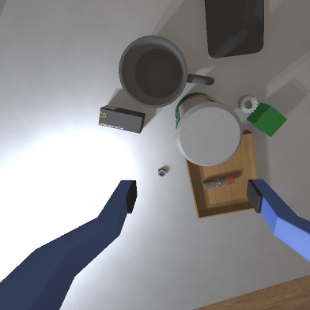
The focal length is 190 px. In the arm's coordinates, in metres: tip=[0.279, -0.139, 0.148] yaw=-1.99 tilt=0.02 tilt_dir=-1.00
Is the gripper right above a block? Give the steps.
Block: at (266, 119)
Spot straight below the gripper: (184, 140)
Gap right in the image ~ 0.121 m
Gap up in the image ~ 0.001 m
Image right, in the arm's axes = (cos(yaw), sin(yaw)) = (cos(-1.99), sin(-1.99)) = (-0.407, -0.913)
Image up, in the arm's axes = (-sin(yaw), cos(yaw)) = (0.913, -0.407)
Move = gap right * image right + gap up * image up = 0.121 * (-0.407, -0.913) + 0.001 * (0.913, -0.407) = (-0.048, -0.111) m
Goal = tip + move = (0.279, -0.139) + (-0.048, -0.111) = (0.231, -0.250) m
Length of the move = sqrt((-0.048)**2 + (-0.111)**2) = 0.121 m
Lined up (within 0.02 m)? 0.121 >= 0.02, so no
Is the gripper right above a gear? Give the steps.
Gear: at (251, 105)
Spot straight below the gripper: (184, 140)
Gap right in the image ~ 0.106 m
Gap up in the image ~ 0.017 m
Image right, in the arm's axes = (cos(yaw), sin(yaw)) = (cos(-1.99), sin(-1.99)) = (-0.407, -0.913)
Image up, in the arm's axes = (-sin(yaw), cos(yaw)) = (0.913, -0.407)
Move = gap right * image right + gap up * image up = 0.106 * (-0.407, -0.913) + 0.017 * (0.913, -0.407) = (-0.028, -0.104) m
Goal = tip + move = (0.279, -0.139) + (-0.028, -0.104) = (0.251, -0.243) m
Length of the move = sqrt((-0.028)**2 + (-0.104)**2) = 0.108 m
Lined up (within 0.02 m)? 0.108 >= 0.02, so no
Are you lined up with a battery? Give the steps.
Battery: at (218, 182)
Spot straight below the gripper: (184, 140)
Gap right in the image ~ 0.063 m
Gap up in the image ~ -0.109 m
Image right, in the arm's axes = (cos(yaw), sin(yaw)) = (cos(-1.99), sin(-1.99)) = (-0.407, -0.913)
Image up, in the arm's axes = (-sin(yaw), cos(yaw)) = (0.913, -0.407)
Move = gap right * image right + gap up * image up = 0.063 * (-0.407, -0.913) + (-0.109) * (0.913, -0.407) = (-0.125, -0.013) m
Goal = tip + move = (0.279, -0.139) + (-0.125, -0.013) = (0.154, -0.152) m
Length of the move = sqrt((-0.125)**2 + (-0.013)**2) = 0.126 m
Lined up (within 0.02 m)? 0.126 >= 0.02, so no
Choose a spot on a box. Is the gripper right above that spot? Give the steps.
Box: at (122, 119)
Spot straight below the gripper: (184, 140)
Gap right in the image ~ -0.084 m
Gap up in the image ~ 0.002 m
Image right, in the arm's axes = (cos(yaw), sin(yaw)) = (cos(-1.99), sin(-1.99)) = (-0.407, -0.913)
Image up, in the arm's axes = (-sin(yaw), cos(yaw)) = (0.913, -0.407)
Move = gap right * image right + gap up * image up = -0.084 * (-0.407, -0.913) + 0.002 * (0.913, -0.407) = (0.036, 0.076) m
Goal = tip + move = (0.279, -0.139) + (0.036, 0.076) = (0.315, -0.063) m
Length of the move = sqrt(0.036**2 + 0.076**2) = 0.084 m
Lined up (within 0.02 m)? 0.084 >= 0.02, so no
